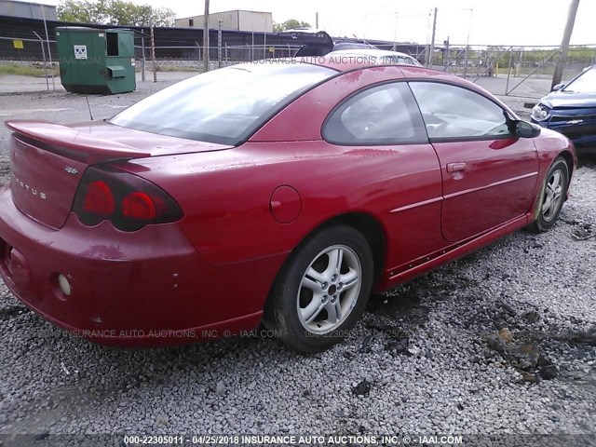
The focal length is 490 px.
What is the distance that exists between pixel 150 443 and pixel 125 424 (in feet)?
0.54

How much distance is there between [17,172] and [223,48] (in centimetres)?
2852

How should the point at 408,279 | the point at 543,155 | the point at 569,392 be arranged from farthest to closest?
the point at 543,155, the point at 408,279, the point at 569,392

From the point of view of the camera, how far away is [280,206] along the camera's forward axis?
2154 millimetres

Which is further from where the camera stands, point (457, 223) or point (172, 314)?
point (457, 223)

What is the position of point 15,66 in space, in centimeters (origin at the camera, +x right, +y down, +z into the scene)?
(-1301, -722, 2259)

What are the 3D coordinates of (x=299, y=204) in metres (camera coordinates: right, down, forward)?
(0.01, -0.09, 2.21)

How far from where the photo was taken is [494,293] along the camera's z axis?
10.9 ft

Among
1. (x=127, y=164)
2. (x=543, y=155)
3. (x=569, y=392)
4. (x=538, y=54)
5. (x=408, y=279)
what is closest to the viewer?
(x=127, y=164)

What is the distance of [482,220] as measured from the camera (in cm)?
341

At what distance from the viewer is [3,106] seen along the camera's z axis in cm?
1184

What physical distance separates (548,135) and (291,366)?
121 inches

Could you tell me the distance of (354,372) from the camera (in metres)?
2.45

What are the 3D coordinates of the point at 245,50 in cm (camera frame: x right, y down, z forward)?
(-329, -1081, 3072)

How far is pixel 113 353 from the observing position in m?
2.51

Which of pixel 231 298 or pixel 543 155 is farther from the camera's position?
pixel 543 155

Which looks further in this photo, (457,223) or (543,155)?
(543,155)

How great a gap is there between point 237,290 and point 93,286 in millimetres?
580

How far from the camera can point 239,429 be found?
206 cm

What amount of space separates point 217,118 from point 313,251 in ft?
2.86

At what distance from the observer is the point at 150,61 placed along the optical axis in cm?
2917

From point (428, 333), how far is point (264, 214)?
1320mm

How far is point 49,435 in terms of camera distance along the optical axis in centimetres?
199
